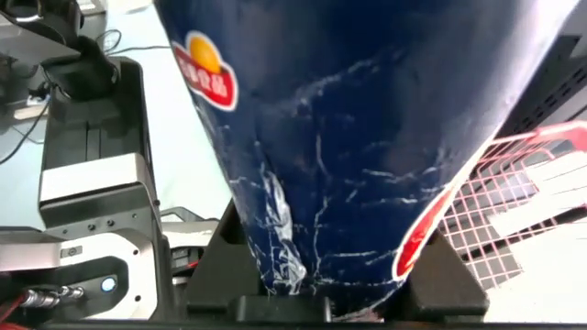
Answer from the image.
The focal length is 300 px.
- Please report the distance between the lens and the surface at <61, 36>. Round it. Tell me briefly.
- The z-distance from the camera to the surface at <61, 36> is 38 cm.
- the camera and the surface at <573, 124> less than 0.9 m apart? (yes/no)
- yes
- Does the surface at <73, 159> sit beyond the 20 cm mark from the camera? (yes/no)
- yes
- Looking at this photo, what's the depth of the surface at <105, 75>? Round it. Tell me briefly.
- The distance from the camera to the surface at <105, 75> is 46 cm.
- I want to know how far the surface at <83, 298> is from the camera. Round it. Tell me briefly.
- From the viewpoint of this photo, the surface at <83, 298> is 39 cm away.
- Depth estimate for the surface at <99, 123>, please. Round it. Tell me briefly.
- The z-distance from the camera to the surface at <99, 123> is 47 cm.
